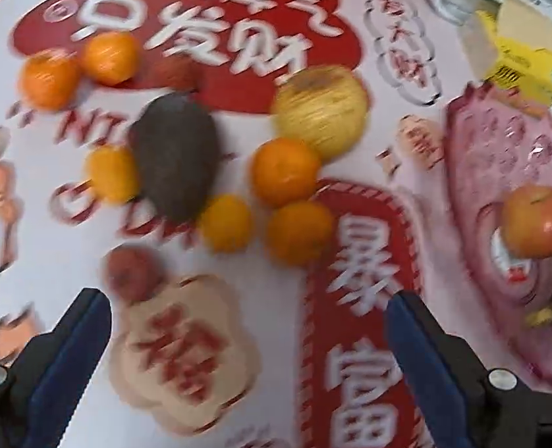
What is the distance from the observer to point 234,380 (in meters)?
0.220

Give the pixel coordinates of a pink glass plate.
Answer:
(543, 144)

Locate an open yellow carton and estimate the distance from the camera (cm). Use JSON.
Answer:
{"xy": [523, 58], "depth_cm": 39.9}

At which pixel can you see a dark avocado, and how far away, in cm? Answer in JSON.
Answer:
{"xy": [177, 157], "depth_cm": 21.4}

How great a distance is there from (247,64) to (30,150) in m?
0.187

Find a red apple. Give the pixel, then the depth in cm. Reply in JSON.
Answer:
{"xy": [536, 220], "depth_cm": 28.5}

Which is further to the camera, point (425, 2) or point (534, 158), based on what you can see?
point (425, 2)

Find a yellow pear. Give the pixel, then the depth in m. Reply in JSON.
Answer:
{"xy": [319, 111], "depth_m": 0.252}

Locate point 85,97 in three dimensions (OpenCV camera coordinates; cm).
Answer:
(-13.7, -9.0, 26.0)

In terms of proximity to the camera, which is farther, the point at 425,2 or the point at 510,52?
the point at 425,2

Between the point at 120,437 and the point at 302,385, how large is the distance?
0.109 meters

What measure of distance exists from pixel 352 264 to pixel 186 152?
0.441 ft

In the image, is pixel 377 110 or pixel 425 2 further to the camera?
pixel 425 2

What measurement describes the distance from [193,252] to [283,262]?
55 millimetres

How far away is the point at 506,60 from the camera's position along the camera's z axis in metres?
0.393

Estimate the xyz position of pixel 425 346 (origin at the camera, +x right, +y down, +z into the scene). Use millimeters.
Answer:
(37, 31, 93)

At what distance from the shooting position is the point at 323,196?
28.9 centimetres

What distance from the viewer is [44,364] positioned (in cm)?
7.6

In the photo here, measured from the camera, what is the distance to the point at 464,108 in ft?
0.929

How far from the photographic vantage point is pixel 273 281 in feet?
0.824

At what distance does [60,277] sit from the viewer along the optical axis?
0.688ft

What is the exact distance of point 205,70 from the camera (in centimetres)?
30.3
